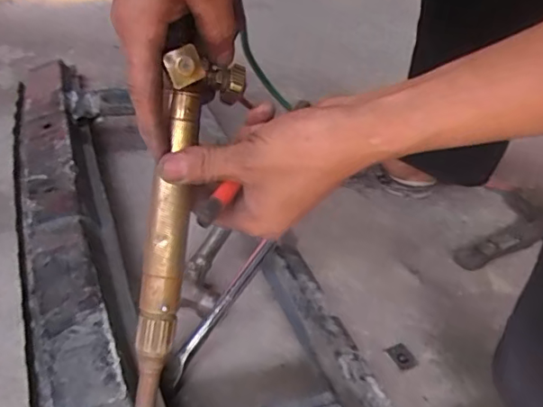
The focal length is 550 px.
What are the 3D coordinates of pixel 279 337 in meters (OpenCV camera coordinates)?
(0.011, 0.180, 0.746)

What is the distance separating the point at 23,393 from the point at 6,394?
19mm

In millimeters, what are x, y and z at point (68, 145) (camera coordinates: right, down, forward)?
(-307, -89, 828)

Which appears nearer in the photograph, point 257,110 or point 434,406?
point 257,110

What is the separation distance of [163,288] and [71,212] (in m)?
0.402

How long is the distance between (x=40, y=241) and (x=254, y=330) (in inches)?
11.79

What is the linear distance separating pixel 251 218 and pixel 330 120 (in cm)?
8.3

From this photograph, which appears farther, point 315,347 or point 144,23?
point 315,347

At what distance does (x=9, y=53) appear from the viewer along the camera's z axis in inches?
51.79

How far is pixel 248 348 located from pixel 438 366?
250 millimetres

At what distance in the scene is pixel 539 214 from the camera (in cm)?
93.5

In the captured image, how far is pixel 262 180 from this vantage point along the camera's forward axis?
12.97 inches

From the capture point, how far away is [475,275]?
863mm

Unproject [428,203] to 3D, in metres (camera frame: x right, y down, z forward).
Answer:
(0.289, -0.001, 1.005)

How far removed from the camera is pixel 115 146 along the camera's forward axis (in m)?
1.056

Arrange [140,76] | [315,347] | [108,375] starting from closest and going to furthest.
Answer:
[140,76] < [108,375] < [315,347]

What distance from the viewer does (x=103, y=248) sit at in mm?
691

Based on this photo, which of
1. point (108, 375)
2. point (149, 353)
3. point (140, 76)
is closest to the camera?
point (140, 76)

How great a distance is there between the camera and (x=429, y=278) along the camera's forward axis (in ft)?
2.869

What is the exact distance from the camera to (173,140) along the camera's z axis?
0.357m

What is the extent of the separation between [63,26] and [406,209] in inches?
43.18

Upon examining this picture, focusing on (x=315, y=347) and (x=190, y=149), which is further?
(x=315, y=347)

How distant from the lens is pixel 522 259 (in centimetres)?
85.2
